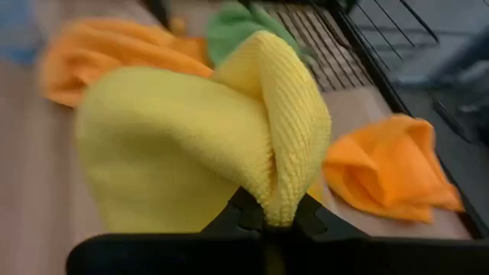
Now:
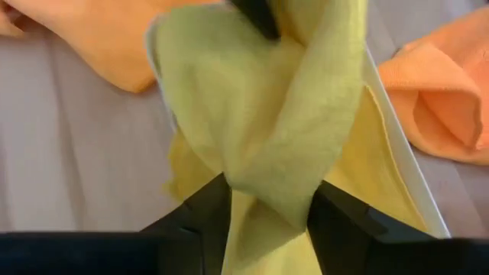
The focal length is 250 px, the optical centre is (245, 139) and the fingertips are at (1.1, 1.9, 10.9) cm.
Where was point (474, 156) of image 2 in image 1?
[387, 211]
